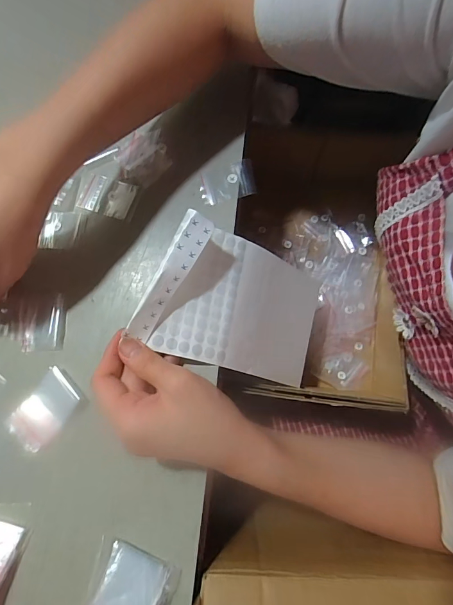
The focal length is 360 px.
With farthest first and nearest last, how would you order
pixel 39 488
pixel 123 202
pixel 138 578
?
pixel 123 202 → pixel 39 488 → pixel 138 578

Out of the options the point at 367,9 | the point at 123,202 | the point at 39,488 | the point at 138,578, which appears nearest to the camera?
the point at 367,9

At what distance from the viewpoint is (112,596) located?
0.268 metres

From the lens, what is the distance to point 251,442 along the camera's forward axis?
0.259 m

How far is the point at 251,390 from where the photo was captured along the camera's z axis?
367 mm

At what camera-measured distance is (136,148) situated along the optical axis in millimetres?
378

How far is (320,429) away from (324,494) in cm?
15.7

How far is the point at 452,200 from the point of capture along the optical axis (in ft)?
0.874

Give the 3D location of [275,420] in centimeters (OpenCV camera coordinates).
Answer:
(6.0, 14.5, 44.3)

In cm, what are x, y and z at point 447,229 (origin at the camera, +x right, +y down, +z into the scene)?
(16.5, -5.4, 26.9)

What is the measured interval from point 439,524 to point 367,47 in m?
0.380

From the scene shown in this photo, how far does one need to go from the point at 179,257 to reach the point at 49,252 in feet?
0.481

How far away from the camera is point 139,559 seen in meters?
0.283

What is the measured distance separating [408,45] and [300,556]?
0.405 metres

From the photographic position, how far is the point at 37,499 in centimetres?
30.3

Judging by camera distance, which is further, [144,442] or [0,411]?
[0,411]

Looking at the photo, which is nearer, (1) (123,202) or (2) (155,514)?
(2) (155,514)

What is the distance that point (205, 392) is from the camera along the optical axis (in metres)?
0.257

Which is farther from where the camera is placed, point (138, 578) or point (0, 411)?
point (0, 411)

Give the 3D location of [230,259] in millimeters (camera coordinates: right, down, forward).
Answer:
(4, -41, 342)

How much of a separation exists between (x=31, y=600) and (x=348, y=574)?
257mm

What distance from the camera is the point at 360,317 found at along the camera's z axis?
18.02 inches

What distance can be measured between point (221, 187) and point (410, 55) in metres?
0.183
